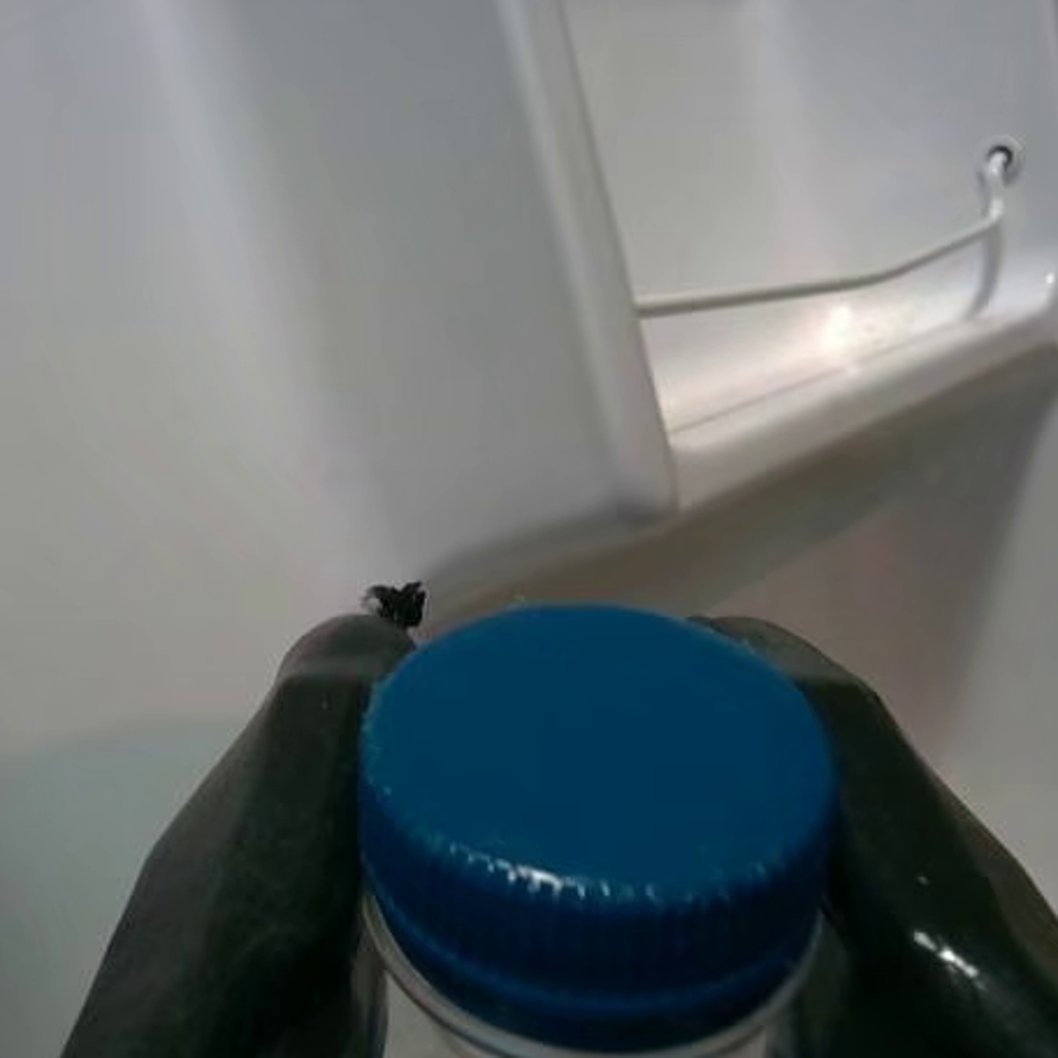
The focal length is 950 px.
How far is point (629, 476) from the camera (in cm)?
12.5
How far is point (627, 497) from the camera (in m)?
0.125
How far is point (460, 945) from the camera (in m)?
0.062
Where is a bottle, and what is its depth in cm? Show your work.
Position in the image: (599, 787)
Edges: (363, 852), (827, 852)
Size in the image = 827 - 363 = 464 px
True size ≈ 2.9 cm
Depth = focal length * true size / size in the image = 950 * 2.9 / 464 = 5.9 cm
